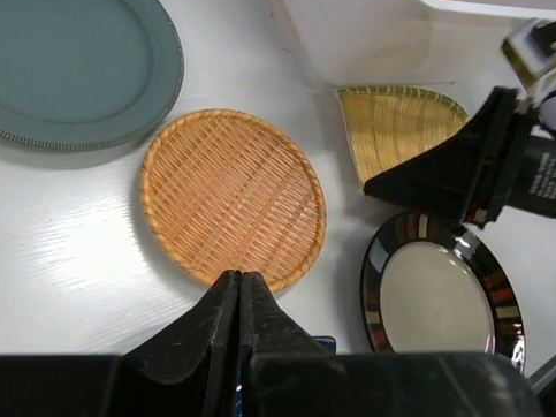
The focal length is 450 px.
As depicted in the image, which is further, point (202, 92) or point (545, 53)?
point (202, 92)

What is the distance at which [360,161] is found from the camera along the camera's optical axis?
48.1 cm

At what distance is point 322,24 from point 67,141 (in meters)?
0.276

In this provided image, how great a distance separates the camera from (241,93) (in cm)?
46.8

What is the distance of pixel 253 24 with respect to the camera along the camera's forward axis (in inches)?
20.30

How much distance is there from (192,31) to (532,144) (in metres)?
0.333

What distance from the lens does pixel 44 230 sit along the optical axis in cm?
32.8

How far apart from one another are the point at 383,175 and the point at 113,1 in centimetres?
29.8

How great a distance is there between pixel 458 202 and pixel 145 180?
240 millimetres

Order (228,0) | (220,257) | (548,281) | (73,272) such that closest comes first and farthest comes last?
(73,272) < (220,257) < (228,0) < (548,281)

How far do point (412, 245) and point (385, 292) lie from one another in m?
0.069

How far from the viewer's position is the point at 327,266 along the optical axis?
43.9 cm

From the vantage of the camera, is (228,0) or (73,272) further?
(228,0)

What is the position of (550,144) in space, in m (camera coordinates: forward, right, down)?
(0.324, 0.191, -0.044)

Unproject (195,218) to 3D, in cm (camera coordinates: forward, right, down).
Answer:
(37.6, -7.0, 0.8)

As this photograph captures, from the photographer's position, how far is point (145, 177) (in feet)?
1.174

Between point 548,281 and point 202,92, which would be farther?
point 548,281

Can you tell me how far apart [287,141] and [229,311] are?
0.345 m

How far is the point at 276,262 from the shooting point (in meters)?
0.396

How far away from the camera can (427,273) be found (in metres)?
0.486

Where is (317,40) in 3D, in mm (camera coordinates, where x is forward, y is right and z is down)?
(481, 40, -175)

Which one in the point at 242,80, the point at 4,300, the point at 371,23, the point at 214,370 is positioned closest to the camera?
the point at 214,370

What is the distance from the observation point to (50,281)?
316mm
